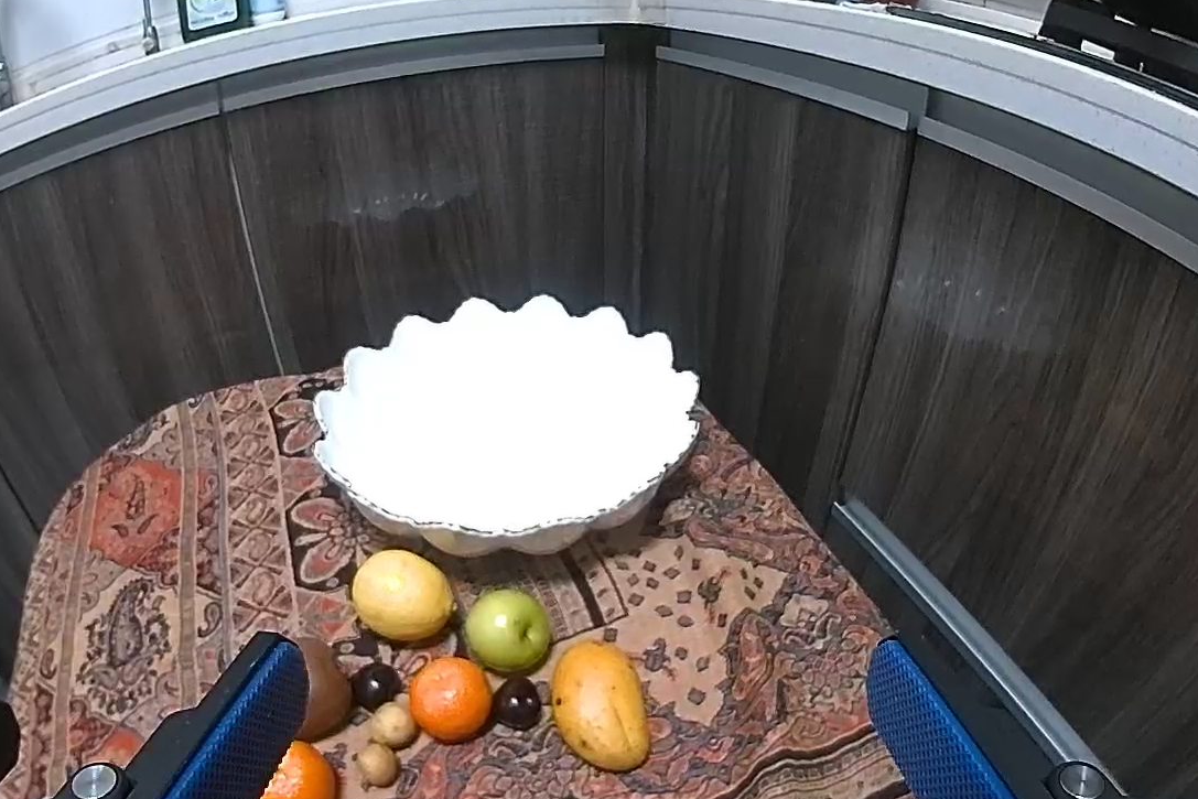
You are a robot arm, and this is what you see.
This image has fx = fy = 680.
Query: To reach the kiwi, which is stationary, would the white scalloped bowl at pixel (506, 439) move closer to the camera or farther from the camera?
Result: closer
Query: If the mango were pushed to the white scalloped bowl at pixel (506, 439), would it move closer to the viewer or farther from the viewer?
Result: farther
Query: Looking at this image, is the kiwi placed to the right or the left of the green apple?
Result: left
Query: Is the width of the lemon under 0.1 metres?
Result: yes
Query: Moving the kiwi toward the mango: is that a move to the left or to the right in this view?
Result: right
